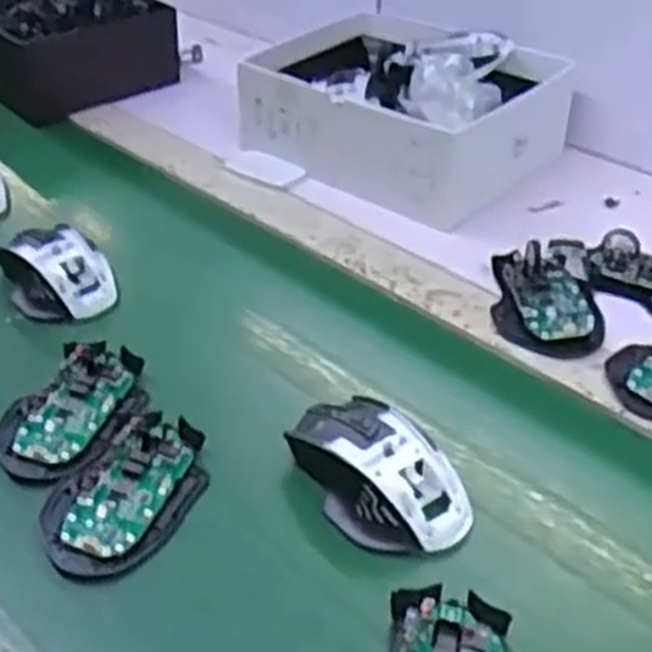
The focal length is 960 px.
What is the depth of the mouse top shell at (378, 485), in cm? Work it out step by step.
Opposite edges: (328, 403), (429, 554)
Real size ≈ 10.2 cm
Apparent size = √((429 − 328)² + (554 − 403)²) = 182 px
Distance = focal length × real size / apparent size = 960 × 10.2 / 182 = 53.8 cm
